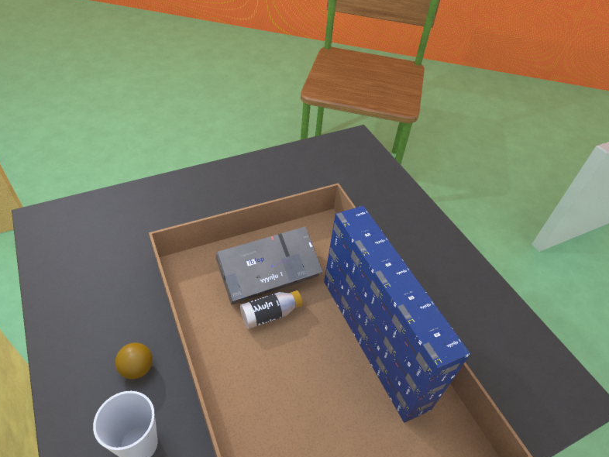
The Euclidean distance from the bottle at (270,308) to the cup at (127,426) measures 28.3 cm.
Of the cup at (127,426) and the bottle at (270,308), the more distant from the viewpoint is the bottle.
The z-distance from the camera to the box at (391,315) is 68.6 cm.
